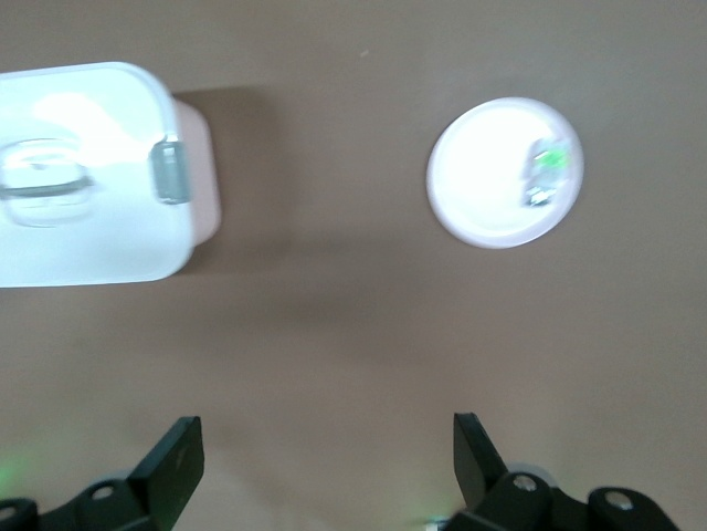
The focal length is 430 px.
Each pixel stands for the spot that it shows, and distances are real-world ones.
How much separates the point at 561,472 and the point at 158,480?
687 millimetres

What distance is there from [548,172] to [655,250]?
0.18 meters

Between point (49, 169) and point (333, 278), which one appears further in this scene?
point (333, 278)

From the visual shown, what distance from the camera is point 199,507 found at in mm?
756

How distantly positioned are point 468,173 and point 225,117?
34.0 cm

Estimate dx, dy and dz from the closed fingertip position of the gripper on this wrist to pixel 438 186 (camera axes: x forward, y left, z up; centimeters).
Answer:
(39.5, -11.8, 16.5)

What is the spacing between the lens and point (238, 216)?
2.038ft

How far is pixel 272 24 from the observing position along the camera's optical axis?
0.56 m

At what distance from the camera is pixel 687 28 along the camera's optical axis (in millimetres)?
492

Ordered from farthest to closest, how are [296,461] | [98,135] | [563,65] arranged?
[296,461] > [563,65] > [98,135]

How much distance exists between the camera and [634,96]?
0.51 m

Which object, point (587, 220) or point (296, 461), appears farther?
point (296, 461)

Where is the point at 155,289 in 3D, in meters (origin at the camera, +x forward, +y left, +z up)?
(0.668, 0.315, -0.034)

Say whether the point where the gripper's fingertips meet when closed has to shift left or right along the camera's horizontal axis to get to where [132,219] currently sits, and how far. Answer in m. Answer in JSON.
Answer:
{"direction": "left", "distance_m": 0.241}

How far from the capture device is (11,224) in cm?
50.1

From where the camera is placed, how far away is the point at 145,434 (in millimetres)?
736

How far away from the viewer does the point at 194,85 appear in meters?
0.59

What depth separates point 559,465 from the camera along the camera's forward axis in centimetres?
63.8

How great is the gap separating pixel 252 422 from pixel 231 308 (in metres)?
0.20

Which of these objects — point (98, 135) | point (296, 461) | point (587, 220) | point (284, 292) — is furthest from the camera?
point (296, 461)

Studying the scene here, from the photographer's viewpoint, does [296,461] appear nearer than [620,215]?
No

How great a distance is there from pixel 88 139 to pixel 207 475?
57.1 centimetres

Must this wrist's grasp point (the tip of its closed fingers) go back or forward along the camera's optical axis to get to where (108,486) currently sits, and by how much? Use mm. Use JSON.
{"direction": "back", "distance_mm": 58}

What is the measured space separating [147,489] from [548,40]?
1.959ft

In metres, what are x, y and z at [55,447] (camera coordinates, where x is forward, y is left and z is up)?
(0.772, 0.547, -0.328)

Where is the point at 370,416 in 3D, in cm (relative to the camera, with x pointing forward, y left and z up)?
(66.5, -2.3, -23.2)

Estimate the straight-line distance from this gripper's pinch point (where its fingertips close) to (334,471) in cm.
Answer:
60.1
